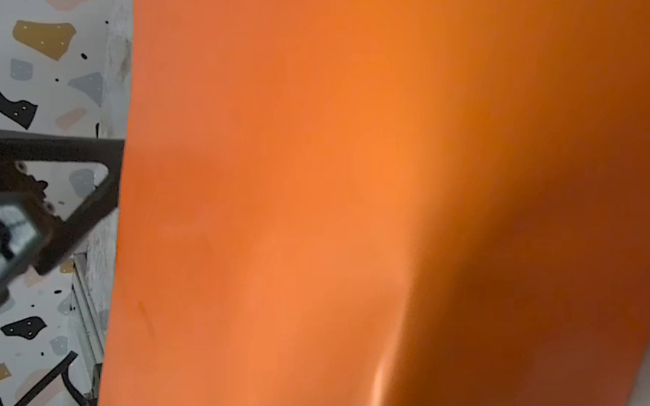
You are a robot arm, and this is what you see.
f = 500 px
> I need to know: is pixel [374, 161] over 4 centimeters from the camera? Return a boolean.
True
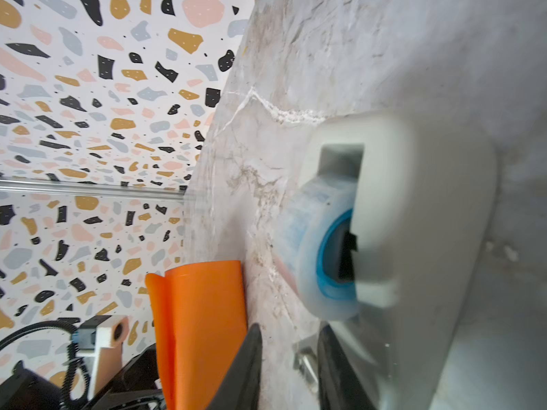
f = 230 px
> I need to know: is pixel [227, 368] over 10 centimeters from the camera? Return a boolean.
True
